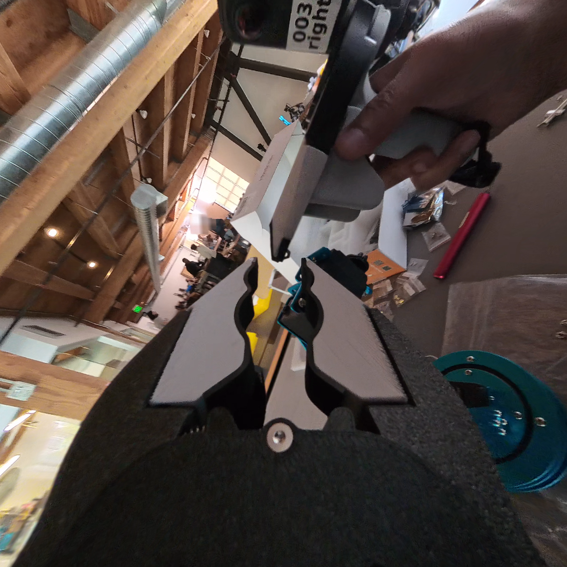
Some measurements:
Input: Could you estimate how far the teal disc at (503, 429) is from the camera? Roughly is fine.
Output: 210 millimeters
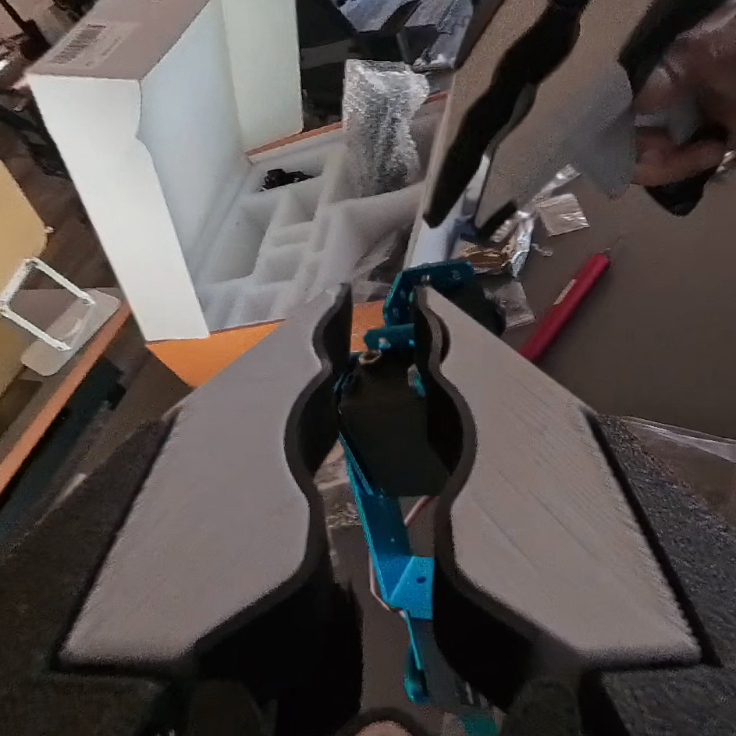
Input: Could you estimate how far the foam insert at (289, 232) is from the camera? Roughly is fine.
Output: 695 millimeters
